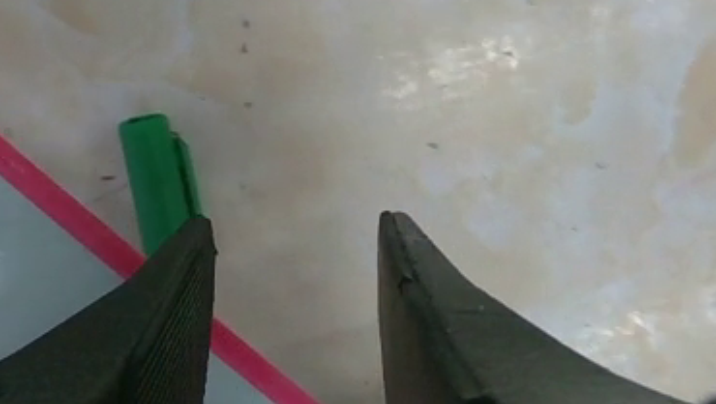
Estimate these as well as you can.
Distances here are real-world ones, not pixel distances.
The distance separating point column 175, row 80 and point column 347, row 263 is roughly 5.9 cm.
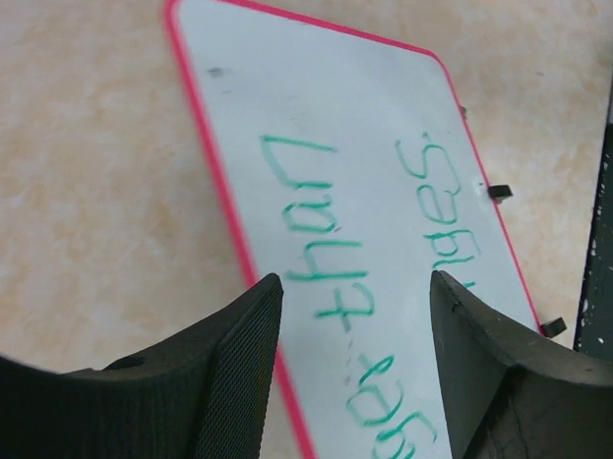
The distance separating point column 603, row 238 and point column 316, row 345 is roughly 38.0 cm.
